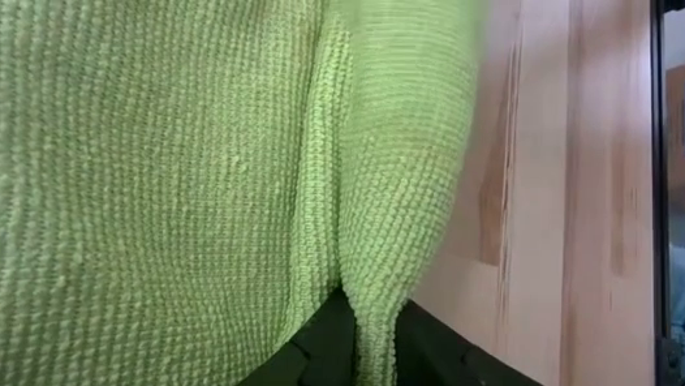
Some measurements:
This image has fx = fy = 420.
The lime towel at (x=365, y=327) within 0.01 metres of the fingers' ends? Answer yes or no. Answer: No
